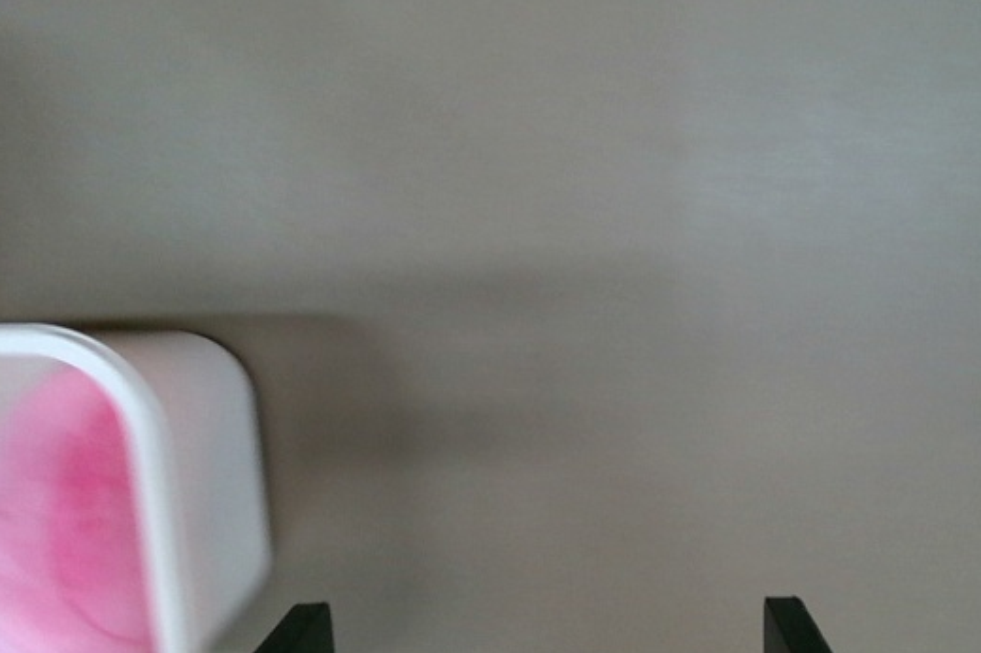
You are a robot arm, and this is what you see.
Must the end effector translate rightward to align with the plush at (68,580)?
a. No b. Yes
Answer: a.
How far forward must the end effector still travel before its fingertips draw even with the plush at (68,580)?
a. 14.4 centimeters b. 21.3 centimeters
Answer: b.
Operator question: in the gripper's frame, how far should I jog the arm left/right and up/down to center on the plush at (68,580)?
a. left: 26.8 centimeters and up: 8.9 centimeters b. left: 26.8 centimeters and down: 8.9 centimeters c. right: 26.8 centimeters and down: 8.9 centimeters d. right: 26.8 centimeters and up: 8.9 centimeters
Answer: b.
